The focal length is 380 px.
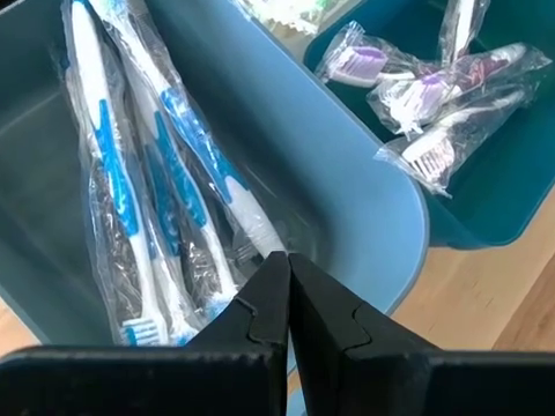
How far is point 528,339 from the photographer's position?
23.6 cm

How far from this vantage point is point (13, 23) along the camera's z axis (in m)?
0.162

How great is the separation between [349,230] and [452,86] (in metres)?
0.086

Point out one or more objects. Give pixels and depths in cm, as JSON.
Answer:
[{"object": "grey bin", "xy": [365, 220], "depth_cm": 17.9}]

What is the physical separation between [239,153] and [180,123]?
1.95 inches

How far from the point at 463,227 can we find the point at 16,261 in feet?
0.647

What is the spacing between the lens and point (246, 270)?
0.617 feet

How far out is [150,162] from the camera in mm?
177

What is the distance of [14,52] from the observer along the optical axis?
0.563ft

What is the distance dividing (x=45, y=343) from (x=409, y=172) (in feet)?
0.493

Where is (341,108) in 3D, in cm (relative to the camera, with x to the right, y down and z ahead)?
(2.5, -3.9, 15.0)

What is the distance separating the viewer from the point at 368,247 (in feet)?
0.583

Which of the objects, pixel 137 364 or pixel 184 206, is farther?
pixel 184 206

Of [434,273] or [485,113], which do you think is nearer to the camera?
[485,113]

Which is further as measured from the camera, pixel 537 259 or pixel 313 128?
pixel 537 259

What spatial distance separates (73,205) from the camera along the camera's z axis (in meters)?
0.189

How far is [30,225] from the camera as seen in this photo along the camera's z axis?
0.182 metres

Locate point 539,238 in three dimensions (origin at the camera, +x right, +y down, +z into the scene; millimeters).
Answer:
(173, 20, 258)
